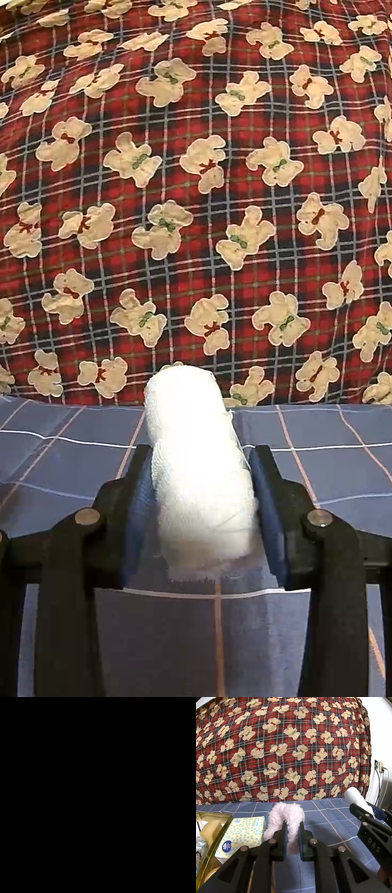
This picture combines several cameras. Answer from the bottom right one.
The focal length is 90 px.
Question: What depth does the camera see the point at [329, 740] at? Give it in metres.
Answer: 0.386 metres from the camera.

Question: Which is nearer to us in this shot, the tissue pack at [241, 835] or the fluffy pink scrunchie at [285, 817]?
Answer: That would be the fluffy pink scrunchie.

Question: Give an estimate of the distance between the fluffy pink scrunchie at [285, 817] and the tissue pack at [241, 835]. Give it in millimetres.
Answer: About 110 millimetres apart.

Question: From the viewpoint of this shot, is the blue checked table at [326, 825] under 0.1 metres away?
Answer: No

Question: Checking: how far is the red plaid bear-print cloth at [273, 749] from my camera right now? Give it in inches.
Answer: 13.9 inches.

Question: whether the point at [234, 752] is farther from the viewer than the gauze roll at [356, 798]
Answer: Yes

